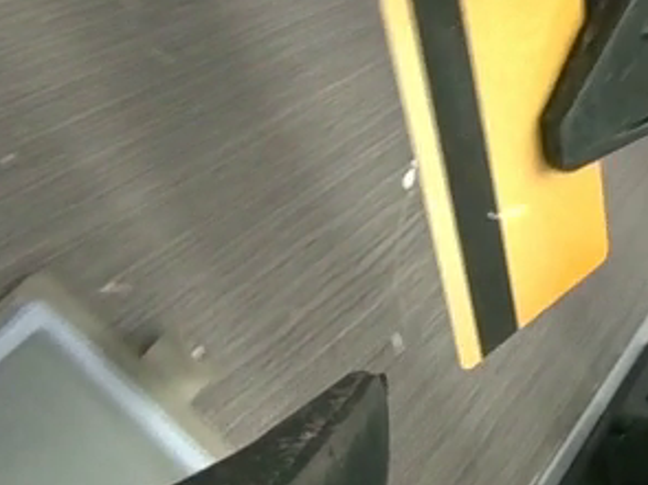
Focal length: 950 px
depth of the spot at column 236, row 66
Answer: Maybe 15 inches.
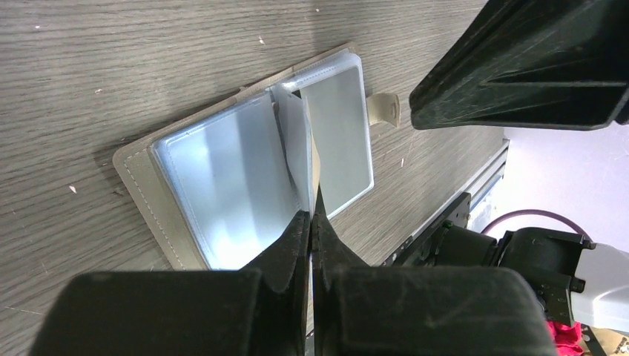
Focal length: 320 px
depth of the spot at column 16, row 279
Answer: Maybe 4 inches.
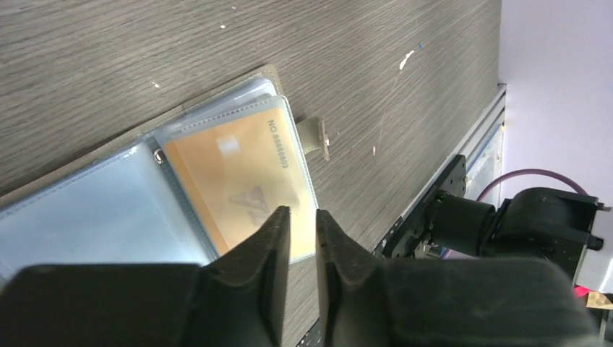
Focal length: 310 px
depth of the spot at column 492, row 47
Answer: Maybe 18 inches.
